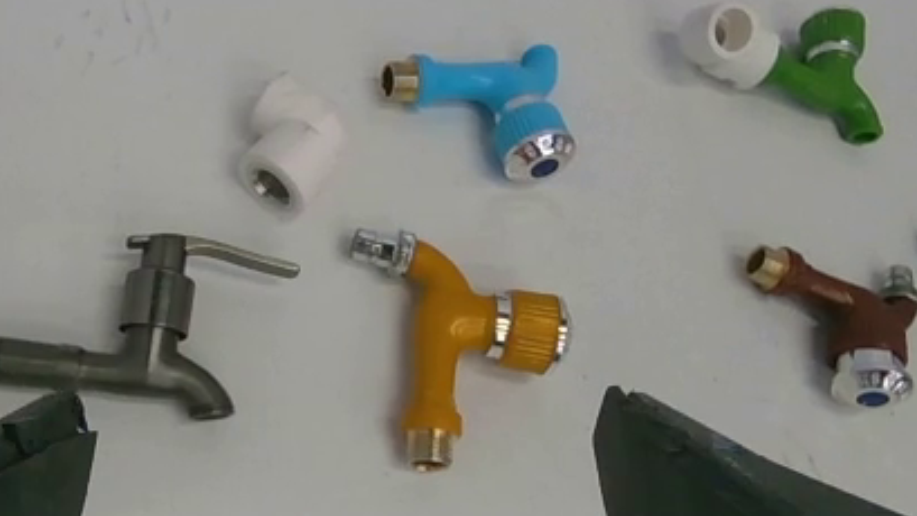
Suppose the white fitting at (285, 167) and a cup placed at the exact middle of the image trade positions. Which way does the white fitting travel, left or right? right
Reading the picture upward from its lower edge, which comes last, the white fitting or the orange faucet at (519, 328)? the white fitting
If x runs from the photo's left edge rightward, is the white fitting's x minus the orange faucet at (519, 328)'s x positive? no
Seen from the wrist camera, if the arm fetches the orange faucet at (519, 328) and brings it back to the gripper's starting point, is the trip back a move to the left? yes
